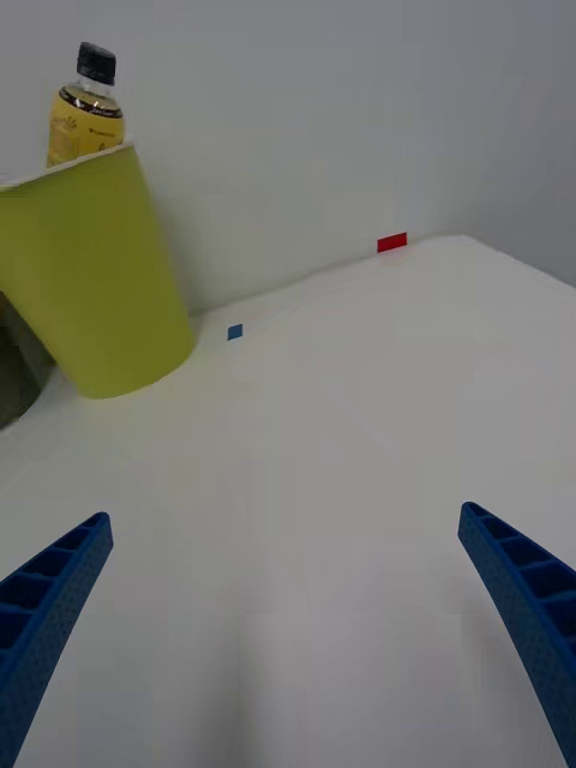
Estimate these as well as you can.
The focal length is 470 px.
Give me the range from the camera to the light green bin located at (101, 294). About 470 mm
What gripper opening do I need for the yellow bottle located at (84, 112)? About 55 mm
